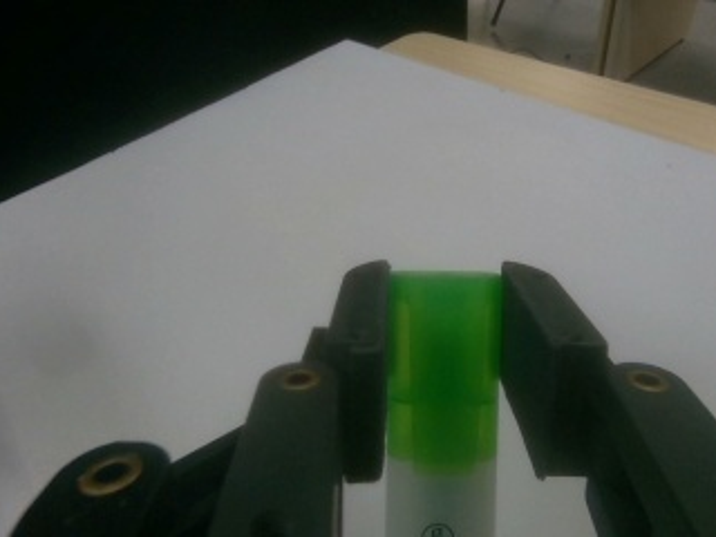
- Assess if the spot at pixel (620, 408) is at a larger distance from the camera than the green-capped tube at (441, 370).
A) Yes B) No
- B)
- Let me know the depth of the spot at pixel (513, 157).
A) 66.7 cm B) 30.9 cm C) 98.1 cm D) 45.4 cm
- B)
- Any idea how far the green-capped tube at (441, 370) is from the spot at pixel (596, 300)?
A) 41.6 cm B) 26.0 cm C) 16.3 cm
- C)
- Is the spot at pixel (500, 162) less than 46 cm from the camera?
A) Yes B) No
- A)
- From the camera's point of view, which is nearer: the spot at pixel (623, 233) or the spot at pixel (390, 151)?
A) the spot at pixel (623, 233) B) the spot at pixel (390, 151)
- A)
- So how far away from us is the spot at pixel (632, 209) in this picture?
A) 25.7 cm B) 14.5 cm C) 45.6 cm
- A)
- the depth at the spot at pixel (596, 300)?
A) 10.1 cm B) 22.1 cm C) 105.4 cm D) 48.2 cm
- B)
